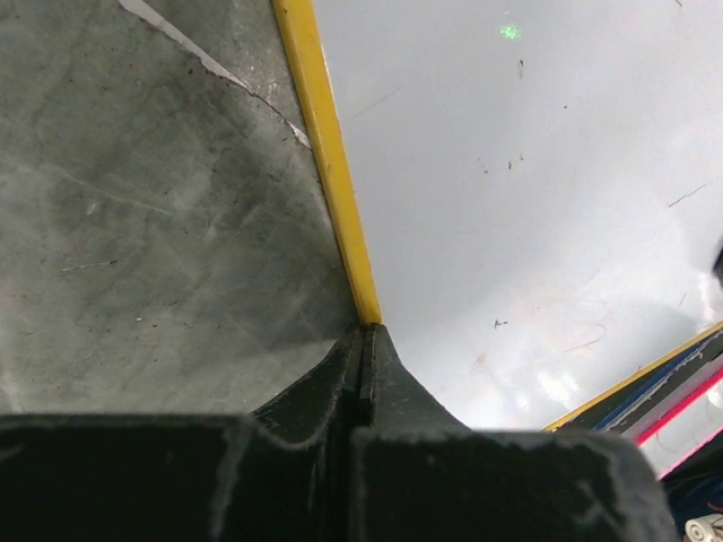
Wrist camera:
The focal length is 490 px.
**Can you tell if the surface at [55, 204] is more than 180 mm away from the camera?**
no

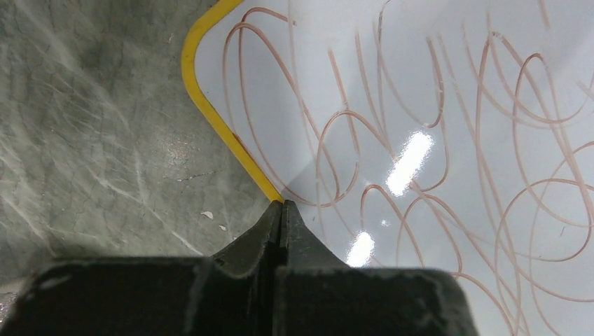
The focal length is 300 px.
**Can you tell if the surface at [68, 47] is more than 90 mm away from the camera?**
yes

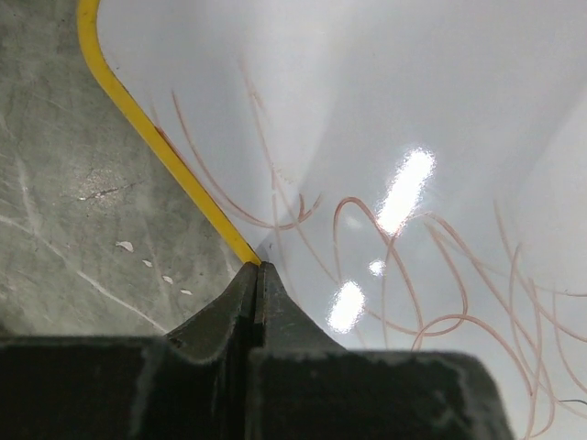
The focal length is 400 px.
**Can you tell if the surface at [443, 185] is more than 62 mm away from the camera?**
yes

